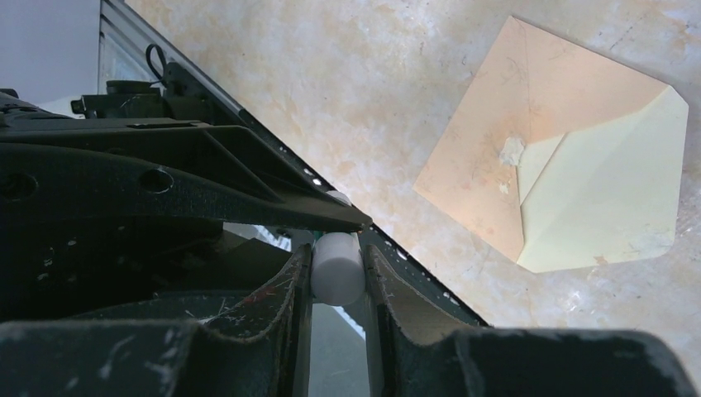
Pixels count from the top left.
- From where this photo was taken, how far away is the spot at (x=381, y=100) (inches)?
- ~13.3 inches
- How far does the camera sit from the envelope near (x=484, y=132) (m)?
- ~0.291 metres
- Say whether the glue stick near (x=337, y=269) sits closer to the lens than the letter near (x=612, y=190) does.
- yes
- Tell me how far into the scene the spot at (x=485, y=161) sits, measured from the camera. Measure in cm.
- ~29.6 centimetres
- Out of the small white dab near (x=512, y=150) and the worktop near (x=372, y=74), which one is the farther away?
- the worktop
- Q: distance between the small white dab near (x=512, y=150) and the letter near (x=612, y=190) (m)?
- ~0.073 metres
